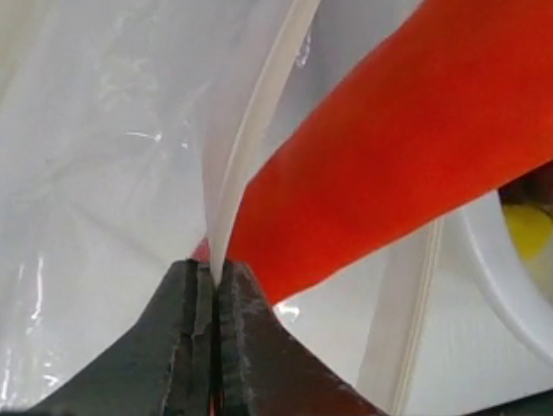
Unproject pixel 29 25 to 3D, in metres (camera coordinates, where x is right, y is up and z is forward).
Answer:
(-0.110, 0.080, 0.333)

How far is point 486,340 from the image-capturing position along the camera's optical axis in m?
0.417

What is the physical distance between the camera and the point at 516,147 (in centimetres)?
13.6

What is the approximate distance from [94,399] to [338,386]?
27 mm

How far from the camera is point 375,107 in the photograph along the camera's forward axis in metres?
0.149

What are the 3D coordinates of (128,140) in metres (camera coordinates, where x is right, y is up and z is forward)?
(-0.067, 0.030, 0.341)

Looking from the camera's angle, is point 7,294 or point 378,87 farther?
point 7,294

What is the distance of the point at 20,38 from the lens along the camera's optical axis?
1.089 feet

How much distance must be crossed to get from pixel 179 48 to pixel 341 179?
205mm

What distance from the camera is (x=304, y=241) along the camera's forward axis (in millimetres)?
171

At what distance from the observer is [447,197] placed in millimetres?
151

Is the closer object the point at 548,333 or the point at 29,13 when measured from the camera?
the point at 548,333

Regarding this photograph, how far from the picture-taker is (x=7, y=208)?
333 mm

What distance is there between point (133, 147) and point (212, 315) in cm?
23.5

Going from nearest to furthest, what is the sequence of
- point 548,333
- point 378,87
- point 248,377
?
point 248,377 → point 378,87 → point 548,333

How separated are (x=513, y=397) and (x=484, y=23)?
0.337m

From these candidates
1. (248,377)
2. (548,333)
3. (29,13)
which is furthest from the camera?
(29,13)

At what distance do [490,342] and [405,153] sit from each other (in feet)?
0.971

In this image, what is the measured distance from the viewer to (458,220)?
23.3 centimetres

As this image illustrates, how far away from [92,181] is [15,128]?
0.041 metres

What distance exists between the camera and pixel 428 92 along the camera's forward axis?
138mm

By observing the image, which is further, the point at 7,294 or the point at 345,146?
the point at 7,294

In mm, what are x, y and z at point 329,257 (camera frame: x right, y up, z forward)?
(11, -10, 172)
